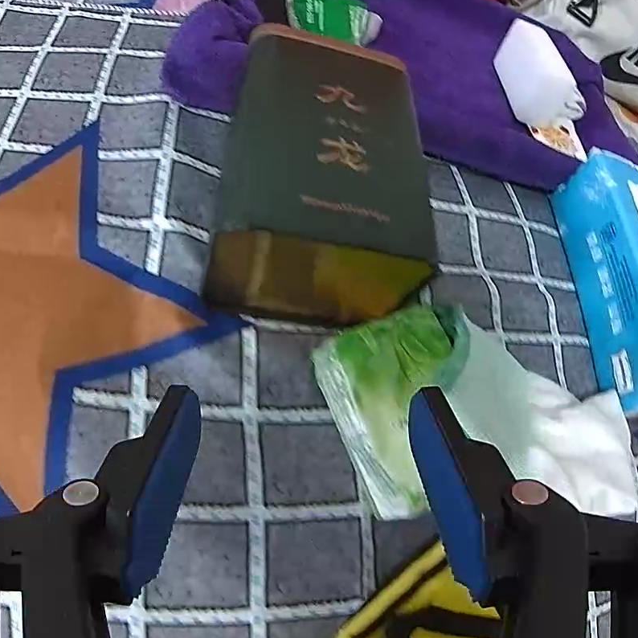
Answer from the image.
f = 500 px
The dark green box located at (321,181) is roughly 7.7 cm across.
The green tissue pack located at (378,398) and the mint cuff located at (522,406) sit about 7.8 cm from each other.
Out of the blue pack located at (627,277) and the green tissue pack located at (378,398), the one further from the camera is the blue pack.
The camera sees the white sponge located at (534,68) at a depth of 31.3 cm.
In the real scene, the white sponge located at (534,68) and the green packet located at (325,16) are separated by 15.7 cm, point to point.
The vector from the purple towel located at (442,52) to the dark green box located at (321,181) has a length of 25.9 cm.
